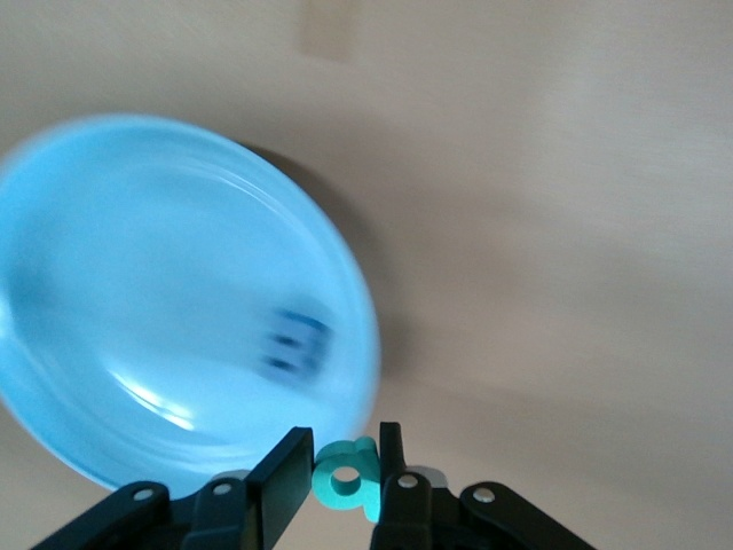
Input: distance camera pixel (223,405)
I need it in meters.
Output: 0.237
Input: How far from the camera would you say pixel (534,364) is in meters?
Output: 0.217
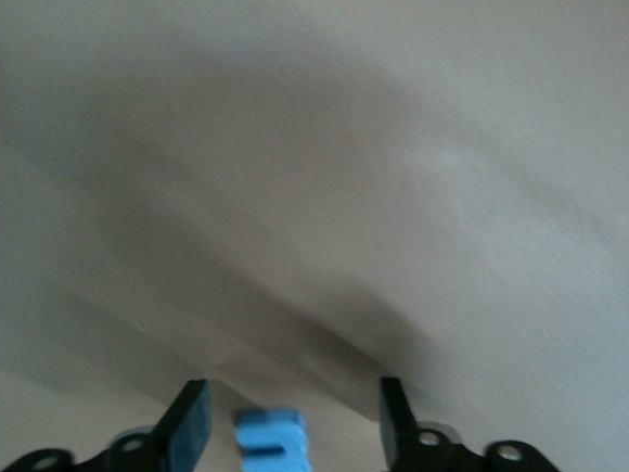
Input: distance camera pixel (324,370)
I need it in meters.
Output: 0.150
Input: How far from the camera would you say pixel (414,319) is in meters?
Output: 0.143
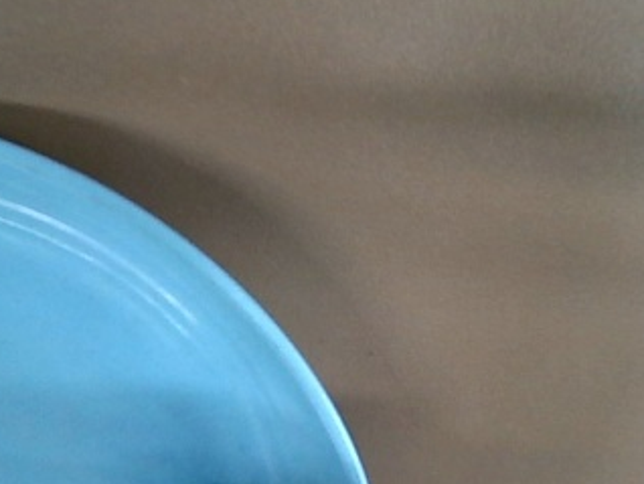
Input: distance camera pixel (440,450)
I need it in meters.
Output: 0.172
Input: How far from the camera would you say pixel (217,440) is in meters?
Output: 0.159
